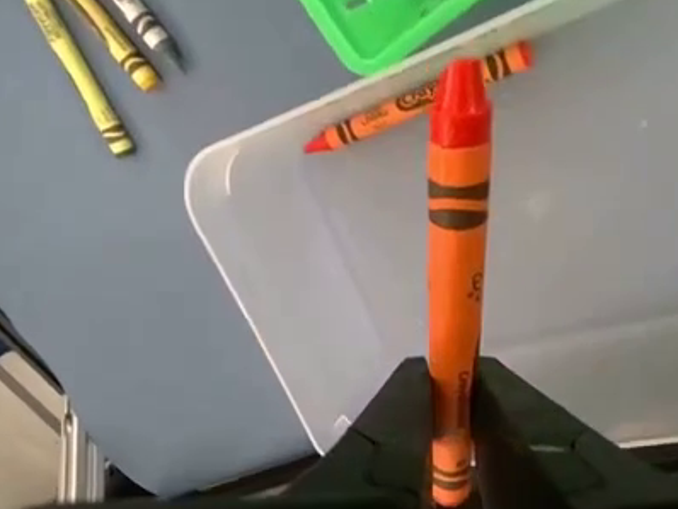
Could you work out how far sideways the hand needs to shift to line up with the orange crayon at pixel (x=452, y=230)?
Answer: Left 0.003 metres
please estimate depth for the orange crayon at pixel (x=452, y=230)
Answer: Approx. 0.077 metres
